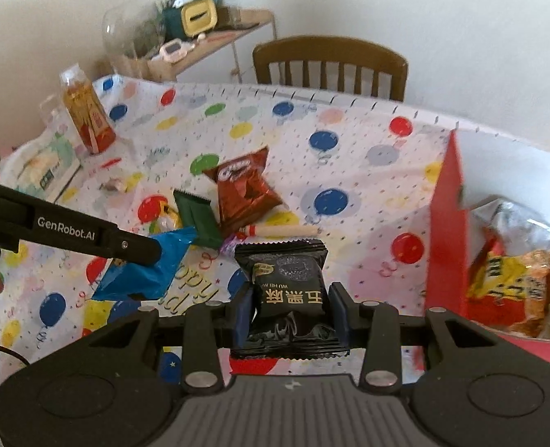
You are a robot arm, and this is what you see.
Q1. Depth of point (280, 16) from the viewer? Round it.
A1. I'd say 39 inches.

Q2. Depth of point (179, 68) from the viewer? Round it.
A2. I'd say 28 inches.

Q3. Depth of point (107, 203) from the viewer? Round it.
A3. I'd say 16 inches.

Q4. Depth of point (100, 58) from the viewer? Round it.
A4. I'd say 29 inches.

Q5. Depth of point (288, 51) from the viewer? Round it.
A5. I'd say 29 inches.

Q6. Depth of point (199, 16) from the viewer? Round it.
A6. I'd say 34 inches.

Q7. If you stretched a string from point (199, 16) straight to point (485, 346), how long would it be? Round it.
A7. 45 inches or so.

